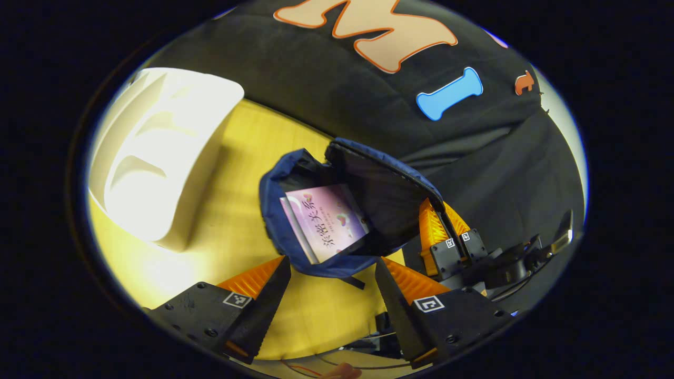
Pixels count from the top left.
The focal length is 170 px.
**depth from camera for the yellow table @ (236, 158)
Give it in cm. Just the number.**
33.2

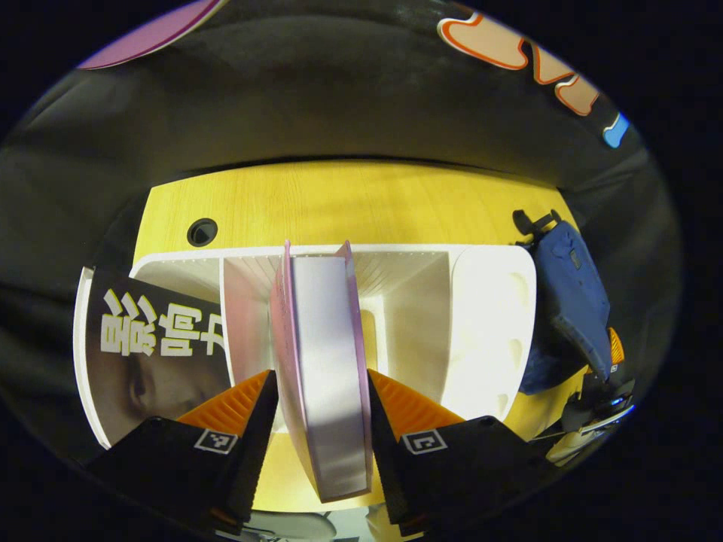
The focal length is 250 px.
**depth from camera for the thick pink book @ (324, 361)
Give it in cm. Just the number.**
10.6

